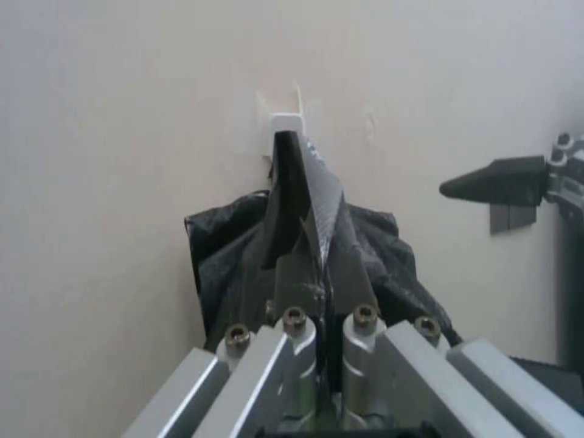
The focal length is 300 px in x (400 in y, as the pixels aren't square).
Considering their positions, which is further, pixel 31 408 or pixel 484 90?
pixel 484 90

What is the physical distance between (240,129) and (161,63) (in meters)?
0.098

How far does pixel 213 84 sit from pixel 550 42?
2.454ft

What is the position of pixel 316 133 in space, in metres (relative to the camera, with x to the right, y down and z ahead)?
(0.033, -0.090, 0.399)

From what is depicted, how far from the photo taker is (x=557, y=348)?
2.208ft

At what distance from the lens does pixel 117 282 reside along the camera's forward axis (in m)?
0.306

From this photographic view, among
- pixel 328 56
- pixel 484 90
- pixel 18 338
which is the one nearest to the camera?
pixel 18 338

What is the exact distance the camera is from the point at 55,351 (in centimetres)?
28.6

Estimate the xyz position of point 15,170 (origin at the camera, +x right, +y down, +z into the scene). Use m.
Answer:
(-0.256, -0.037, 0.271)

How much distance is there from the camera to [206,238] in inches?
12.28

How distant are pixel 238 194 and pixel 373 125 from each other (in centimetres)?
22.2

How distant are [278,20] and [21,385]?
400 millimetres

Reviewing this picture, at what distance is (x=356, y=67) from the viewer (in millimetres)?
424

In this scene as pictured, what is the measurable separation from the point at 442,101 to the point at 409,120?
0.283ft

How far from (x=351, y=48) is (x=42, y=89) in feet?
1.192

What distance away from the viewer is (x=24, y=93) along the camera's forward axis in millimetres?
271

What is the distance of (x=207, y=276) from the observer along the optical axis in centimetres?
30.3

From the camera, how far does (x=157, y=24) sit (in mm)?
314

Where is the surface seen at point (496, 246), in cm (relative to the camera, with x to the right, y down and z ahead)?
(42.8, 3.6, 61.4)

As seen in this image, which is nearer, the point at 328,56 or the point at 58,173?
the point at 58,173

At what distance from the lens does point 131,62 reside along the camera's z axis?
0.303 metres

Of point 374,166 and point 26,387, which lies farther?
point 374,166

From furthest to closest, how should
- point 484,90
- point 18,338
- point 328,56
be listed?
point 484,90
point 328,56
point 18,338
